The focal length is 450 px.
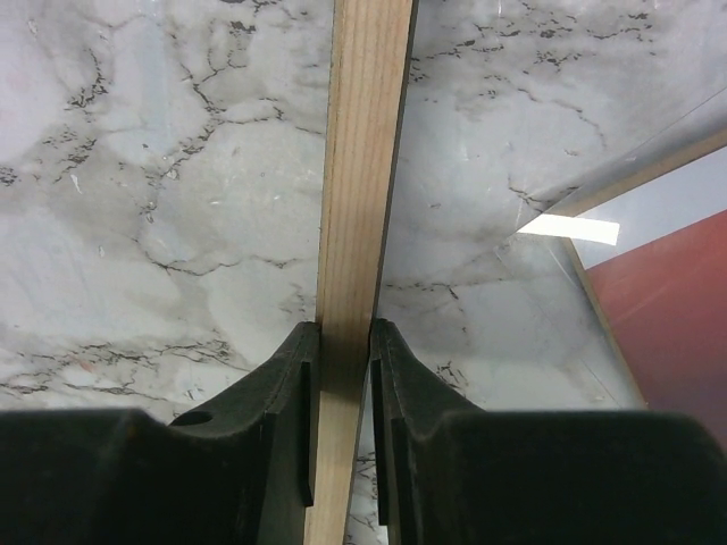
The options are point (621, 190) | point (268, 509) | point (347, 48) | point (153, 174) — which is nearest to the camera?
point (268, 509)

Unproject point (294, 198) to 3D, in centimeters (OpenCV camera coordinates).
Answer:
(-2.3, -2.5, 14.3)

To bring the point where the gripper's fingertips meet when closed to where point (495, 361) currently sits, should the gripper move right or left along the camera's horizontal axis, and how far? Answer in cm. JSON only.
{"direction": "right", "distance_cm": 5.3}

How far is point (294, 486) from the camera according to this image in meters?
0.098

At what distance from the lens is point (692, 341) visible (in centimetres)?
13.8

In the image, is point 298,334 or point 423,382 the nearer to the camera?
point 423,382

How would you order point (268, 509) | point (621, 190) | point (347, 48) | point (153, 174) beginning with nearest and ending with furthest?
point (268, 509)
point (347, 48)
point (621, 190)
point (153, 174)

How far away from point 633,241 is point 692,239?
1.6 cm

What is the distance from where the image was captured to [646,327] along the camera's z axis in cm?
13.8

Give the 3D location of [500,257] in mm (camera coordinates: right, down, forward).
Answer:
(43, -6, 143)

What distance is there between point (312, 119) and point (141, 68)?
53mm

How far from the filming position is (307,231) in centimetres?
14.7

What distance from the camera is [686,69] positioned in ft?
0.369

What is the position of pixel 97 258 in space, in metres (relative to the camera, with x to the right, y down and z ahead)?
(-0.100, -0.006, 0.164)

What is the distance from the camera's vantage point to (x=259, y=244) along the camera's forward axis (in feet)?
0.499

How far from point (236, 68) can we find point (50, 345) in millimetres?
145

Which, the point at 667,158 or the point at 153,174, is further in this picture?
the point at 153,174

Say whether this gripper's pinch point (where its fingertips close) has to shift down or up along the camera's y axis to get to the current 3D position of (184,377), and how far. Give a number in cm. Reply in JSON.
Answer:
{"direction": "down", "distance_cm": 2.3}

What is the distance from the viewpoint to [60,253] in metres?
0.165

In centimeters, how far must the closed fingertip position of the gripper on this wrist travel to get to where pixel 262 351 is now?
4.3

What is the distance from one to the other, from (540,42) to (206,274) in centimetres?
12.8

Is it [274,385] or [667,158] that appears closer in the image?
[274,385]

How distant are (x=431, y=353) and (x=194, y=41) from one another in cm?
12.5

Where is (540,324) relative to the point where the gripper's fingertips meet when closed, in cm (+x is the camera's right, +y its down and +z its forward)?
(6.5, -0.3, 0.3)

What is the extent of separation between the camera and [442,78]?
0.121m

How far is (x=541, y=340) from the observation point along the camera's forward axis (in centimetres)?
15.5

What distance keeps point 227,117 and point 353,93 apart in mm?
48
